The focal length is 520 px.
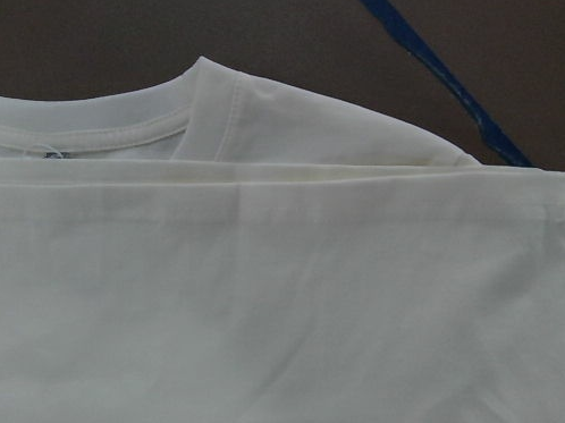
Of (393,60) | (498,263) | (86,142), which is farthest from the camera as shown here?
(86,142)

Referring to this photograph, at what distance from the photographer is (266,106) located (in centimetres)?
26.0

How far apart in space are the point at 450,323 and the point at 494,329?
0.059ft

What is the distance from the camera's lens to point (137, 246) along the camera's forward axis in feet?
0.879

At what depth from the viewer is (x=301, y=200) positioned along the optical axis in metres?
0.251

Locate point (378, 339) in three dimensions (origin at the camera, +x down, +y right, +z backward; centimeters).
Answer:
(5.9, 4.4, -24.1)

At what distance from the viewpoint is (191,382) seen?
0.849 ft

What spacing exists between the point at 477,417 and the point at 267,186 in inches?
5.48

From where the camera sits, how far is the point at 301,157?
254 millimetres

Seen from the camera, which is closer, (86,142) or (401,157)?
(401,157)

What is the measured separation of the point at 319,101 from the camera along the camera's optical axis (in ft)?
0.832

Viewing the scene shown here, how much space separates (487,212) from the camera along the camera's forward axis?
0.762 feet

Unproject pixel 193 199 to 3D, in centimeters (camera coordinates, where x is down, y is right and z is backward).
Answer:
(-0.6, -4.5, -26.3)

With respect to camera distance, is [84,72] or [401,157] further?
[84,72]

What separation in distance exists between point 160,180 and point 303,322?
101 mm

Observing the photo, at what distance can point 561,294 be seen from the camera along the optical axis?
8.97 inches

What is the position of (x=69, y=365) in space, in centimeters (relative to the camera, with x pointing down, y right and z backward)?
(8.0, -11.1, -27.1)

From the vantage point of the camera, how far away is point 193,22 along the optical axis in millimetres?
274

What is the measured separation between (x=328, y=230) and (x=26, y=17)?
0.690 ft

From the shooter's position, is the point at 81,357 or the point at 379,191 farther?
the point at 81,357

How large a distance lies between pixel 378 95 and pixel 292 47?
0.050m

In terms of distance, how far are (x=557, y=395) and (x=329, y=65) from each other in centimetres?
17.9

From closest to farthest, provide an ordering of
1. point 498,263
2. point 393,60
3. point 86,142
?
point 498,263, point 393,60, point 86,142
